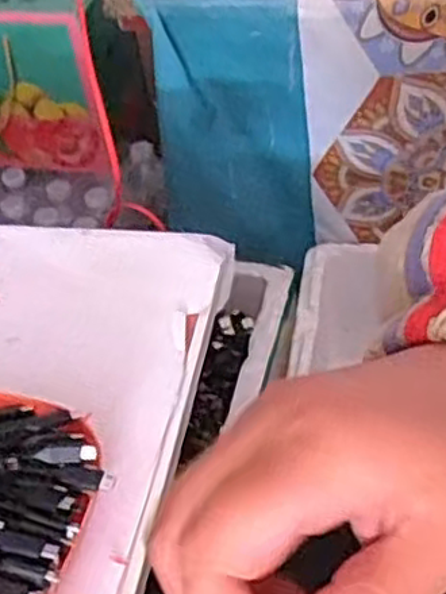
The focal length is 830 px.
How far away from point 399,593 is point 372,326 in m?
0.784

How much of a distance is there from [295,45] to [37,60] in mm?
351

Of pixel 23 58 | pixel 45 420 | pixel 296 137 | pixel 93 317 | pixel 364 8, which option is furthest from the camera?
pixel 23 58

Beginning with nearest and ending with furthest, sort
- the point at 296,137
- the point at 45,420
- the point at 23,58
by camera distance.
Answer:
the point at 45,420, the point at 296,137, the point at 23,58

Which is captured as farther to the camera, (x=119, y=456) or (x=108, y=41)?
(x=108, y=41)

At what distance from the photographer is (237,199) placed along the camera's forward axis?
0.955 m

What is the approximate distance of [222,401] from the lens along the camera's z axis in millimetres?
913

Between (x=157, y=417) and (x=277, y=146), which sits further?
(x=277, y=146)

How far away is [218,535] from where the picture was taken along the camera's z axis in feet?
0.702

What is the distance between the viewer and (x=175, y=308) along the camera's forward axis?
1.699 ft

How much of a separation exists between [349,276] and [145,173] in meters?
0.350

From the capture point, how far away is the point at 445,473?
220 millimetres

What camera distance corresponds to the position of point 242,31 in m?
0.800

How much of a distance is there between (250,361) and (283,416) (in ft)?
2.148

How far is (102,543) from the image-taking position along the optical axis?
41.1 cm

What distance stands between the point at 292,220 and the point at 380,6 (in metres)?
0.287

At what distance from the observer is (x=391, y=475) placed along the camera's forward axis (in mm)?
215

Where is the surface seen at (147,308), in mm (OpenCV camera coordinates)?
(-47, 7, 523)

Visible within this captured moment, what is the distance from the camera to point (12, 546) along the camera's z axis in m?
0.379

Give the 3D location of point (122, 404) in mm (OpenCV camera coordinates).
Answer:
(-56, 60, 476)

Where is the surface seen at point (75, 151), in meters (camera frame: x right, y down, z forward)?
(-0.196, -0.193, 1.086)

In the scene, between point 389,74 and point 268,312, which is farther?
point 268,312

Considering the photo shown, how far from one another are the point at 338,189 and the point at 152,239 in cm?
42.0
